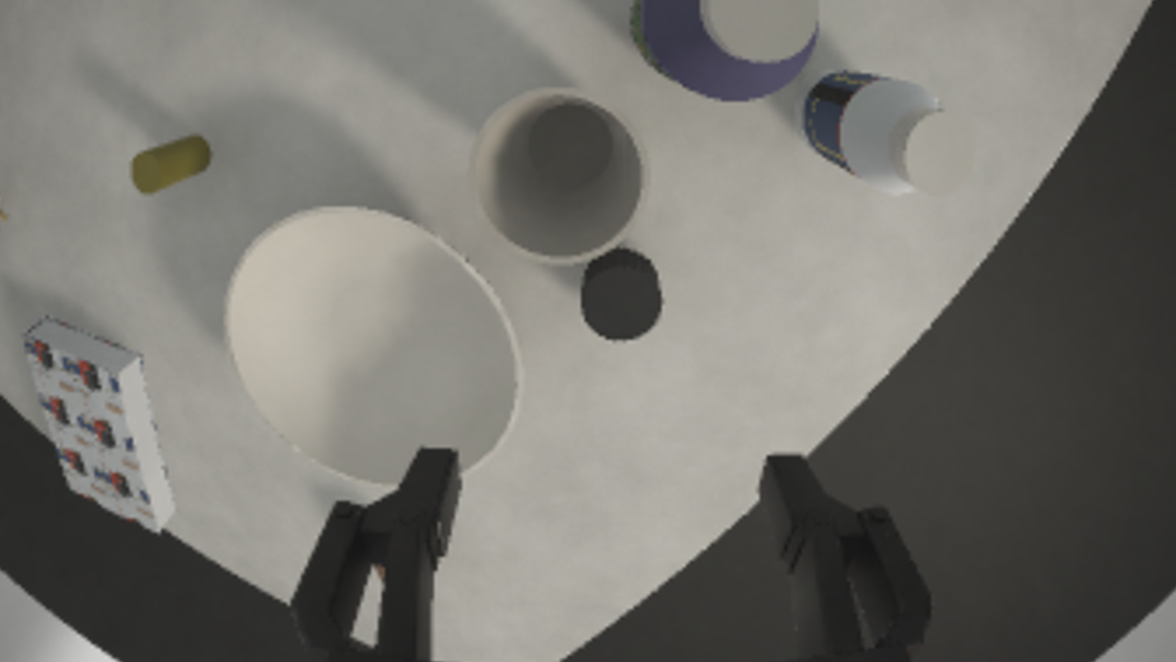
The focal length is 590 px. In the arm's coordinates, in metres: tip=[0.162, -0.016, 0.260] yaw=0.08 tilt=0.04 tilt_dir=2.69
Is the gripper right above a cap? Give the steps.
Cap: pixel (621, 295)
Going straight down, the gripper lands at: (611, 245)
Error right in the picture: about 0.006 m
Error up in the picture: about -0.016 m
Picture right, in the arm's axes = (cos(yaw), sin(yaw)) = (cos(0.08), sin(0.08)) = (0.997, 0.080)
Picture up, in the arm's axes = (-sin(yaw), cos(yaw)) = (-0.080, 0.997)
Move = error right * picture right + error up * picture up = 0.006 * (0.997, 0.080) + (-0.016) * (-0.080, 0.997) = (0.007, -0.015) m
New position = tip + move = (0.162, -0.016) + (0.007, -0.015) = (0.169, -0.031) m
Distance to move = sqrt(0.007^2 + (-0.015)^2) = 0.017 m
Lined up (within 0.02 m)? 0.017 < 0.02, so yes
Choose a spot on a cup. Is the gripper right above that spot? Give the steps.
Cup: pixel (558, 176)
Going straight down, the gripper lands at: (611, 245)
Error right in the picture: about -0.027 m
Error up in the picture: about 0.036 m
Picture right, in the arm's axes = (cos(yaw), sin(yaw)) = (cos(0.08), sin(0.08)) = (0.997, 0.080)
Picture up, in the arm's axes = (-sin(yaw), cos(yaw)) = (-0.080, 0.997)
Move = error right * picture right + error up * picture up = -0.027 * (0.997, 0.080) + 0.036 * (-0.080, 0.997) = (-0.030, 0.034) m
New position = tip + move = (0.162, -0.016) + (-0.030, 0.034) = (0.132, 0.018) m
Distance to move = sqrt((-0.030)^2 + 0.034^2) = 0.045 m
Lined up (within 0.02 m)? 0.045 >= 0.02, so no
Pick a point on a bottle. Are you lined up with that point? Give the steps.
Bottle: pixel (736, 8)
Going straight down, the gripper lands at: (611, 245)
Error right in the picture: about 0.027 m
Error up in the picture: about 0.113 m
Picture right, in the arm's axes = (cos(yaw), sin(yaw)) = (cos(0.08), sin(0.08)) = (0.997, 0.080)
Picture up, in the arm's axes = (-sin(yaw), cos(yaw)) = (-0.080, 0.997)
Move = error right * picture right + error up * picture up = 0.027 * (0.997, 0.080) + 0.113 * (-0.080, 0.997) = (0.018, 0.115) m
New position = tip + move = (0.162, -0.016) + (0.018, 0.115) = (0.180, 0.099) m
Distance to move = sqrt(0.018^2 + 0.115^2) = 0.116 m
Lined up (within 0.02 m)? 0.116 >= 0.02, so no
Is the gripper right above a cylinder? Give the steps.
Cylinder: pixel (169, 162)
Going straight down, the gripper lands at: (611, 245)
Error right in the picture: about -0.231 m
Error up in the picture: about 0.057 m
Picture right, in the arm's axes = (cos(yaw), sin(yaw)) = (cos(0.08), sin(0.08)) = (0.997, 0.080)
Picture up, in the arm's axes = (-sin(yaw), cos(yaw)) = (-0.080, 0.997)
Move = error right * picture right + error up * picture up = -0.231 * (0.997, 0.080) + 0.057 * (-0.080, 0.997) = (-0.235, 0.038) m
New position = tip + move = (0.162, -0.016) + (-0.235, 0.038) = (-0.073, 0.022) m
Distance to move = sqrt((-0.235)^2 + 0.038^2) = 0.238 m
Lined up (within 0.02 m)? 0.238 >= 0.02, so no
